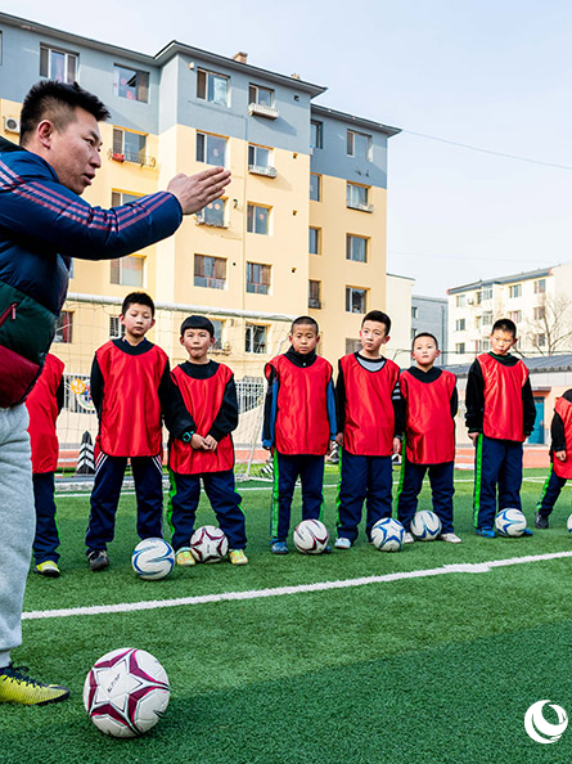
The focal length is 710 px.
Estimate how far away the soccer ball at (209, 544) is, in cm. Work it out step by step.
Endpoints: (189, 544), (228, 544)
Physical size ≈ 28.0 cm
Apparent size = 228 − 189 = 39 px
Depth = focal length × physical size / apparent size = 710 × 28.0 / 39 = 509.7 cm
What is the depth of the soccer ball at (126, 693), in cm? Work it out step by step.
Endpoints: (125, 647), (125, 738)
Physical size ≈ 29.4 cm
Apparent size = 738 − 647 = 91 px
Depth = focal length × physical size / apparent size = 710 × 29.4 / 91 = 229.4 cm
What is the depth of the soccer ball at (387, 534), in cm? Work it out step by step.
Endpoints: (370, 534), (405, 534)
Physical size ≈ 27.8 cm
Apparent size = 405 − 370 = 35 px
Depth = focal length × physical size / apparent size = 710 × 27.8 / 35 = 563.9 cm
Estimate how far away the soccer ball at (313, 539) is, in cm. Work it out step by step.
Endpoints: (292, 536), (328, 536)
Physical size ≈ 27.8 cm
Apparent size = 328 − 292 = 36 px
Depth = focal length × physical size / apparent size = 710 × 27.8 / 36 = 548.3 cm
